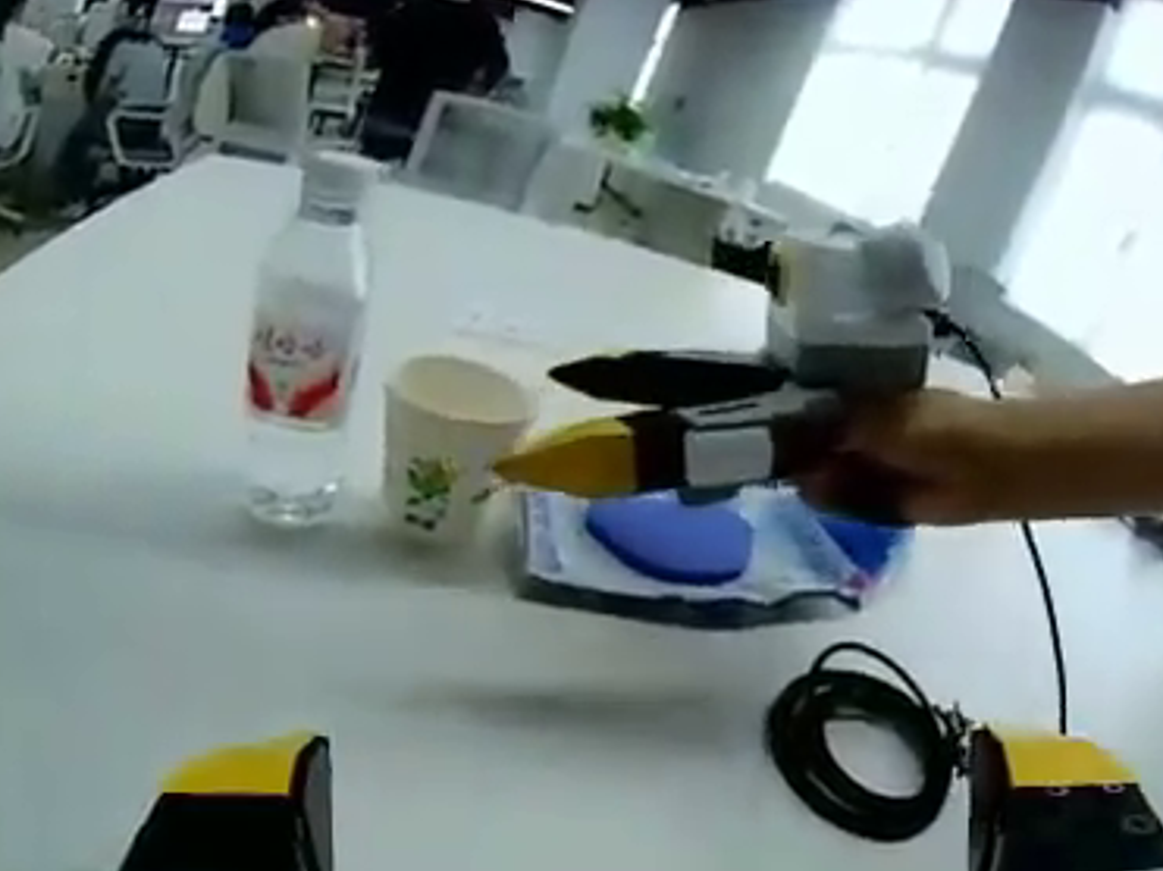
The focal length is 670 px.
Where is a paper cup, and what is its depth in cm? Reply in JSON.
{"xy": [427, 443], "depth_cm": 29.3}
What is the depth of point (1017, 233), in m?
2.49
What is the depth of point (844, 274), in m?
0.25
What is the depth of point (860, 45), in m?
3.60
